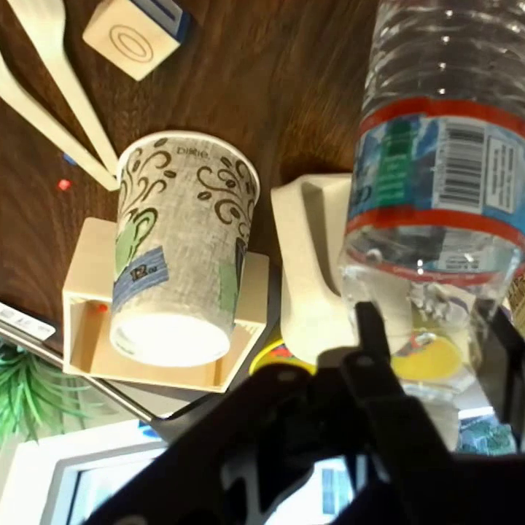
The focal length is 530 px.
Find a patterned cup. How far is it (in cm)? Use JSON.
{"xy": [188, 177], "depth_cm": 29.6}
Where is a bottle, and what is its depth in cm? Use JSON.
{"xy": [450, 130], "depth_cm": 15.6}
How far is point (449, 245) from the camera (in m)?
0.151
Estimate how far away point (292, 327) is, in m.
0.298
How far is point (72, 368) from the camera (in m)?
0.409
